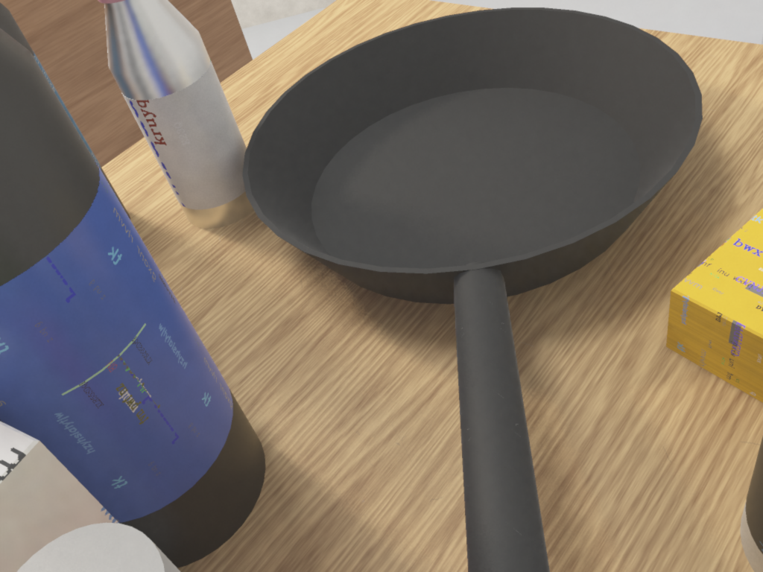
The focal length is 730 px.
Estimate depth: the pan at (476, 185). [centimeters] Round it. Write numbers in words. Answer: forty-one centimetres
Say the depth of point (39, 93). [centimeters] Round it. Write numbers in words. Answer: nineteen centimetres
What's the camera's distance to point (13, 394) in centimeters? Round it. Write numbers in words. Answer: twenty-one centimetres
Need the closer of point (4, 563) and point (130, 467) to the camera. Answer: point (4, 563)
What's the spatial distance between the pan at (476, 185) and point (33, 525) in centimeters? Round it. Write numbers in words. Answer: twenty-nine centimetres
